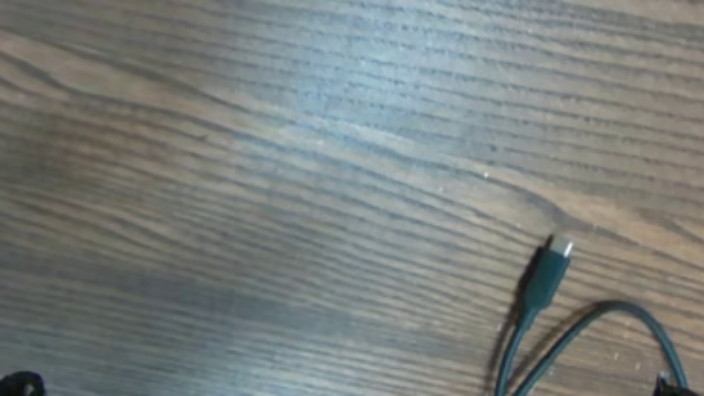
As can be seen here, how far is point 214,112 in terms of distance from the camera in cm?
22.3

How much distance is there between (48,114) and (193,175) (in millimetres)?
53

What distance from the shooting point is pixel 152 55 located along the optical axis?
0.22 meters

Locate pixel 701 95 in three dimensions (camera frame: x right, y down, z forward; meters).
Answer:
(0.148, -0.043, 0.258)

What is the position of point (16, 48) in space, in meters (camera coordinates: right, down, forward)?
(-0.114, -0.051, 0.208)

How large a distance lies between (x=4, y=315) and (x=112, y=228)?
0.161 ft

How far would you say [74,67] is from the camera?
21.2 centimetres

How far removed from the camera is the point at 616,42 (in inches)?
9.73

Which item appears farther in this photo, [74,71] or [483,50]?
[483,50]

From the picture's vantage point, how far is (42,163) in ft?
0.70

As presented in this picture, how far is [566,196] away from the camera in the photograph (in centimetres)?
25.4

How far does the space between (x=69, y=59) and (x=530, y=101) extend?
0.17 meters

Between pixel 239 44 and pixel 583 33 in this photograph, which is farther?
pixel 583 33

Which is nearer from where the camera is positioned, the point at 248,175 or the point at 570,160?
the point at 248,175

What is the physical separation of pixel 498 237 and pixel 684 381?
11.8 centimetres

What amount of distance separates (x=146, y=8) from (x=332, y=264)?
0.11 metres

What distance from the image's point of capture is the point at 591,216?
25.7 cm

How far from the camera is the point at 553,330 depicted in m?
0.26

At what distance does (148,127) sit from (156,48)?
0.03 meters

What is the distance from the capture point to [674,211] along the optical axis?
0.26 m

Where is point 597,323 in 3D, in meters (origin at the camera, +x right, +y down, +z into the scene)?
(0.107, 0.054, 0.266)
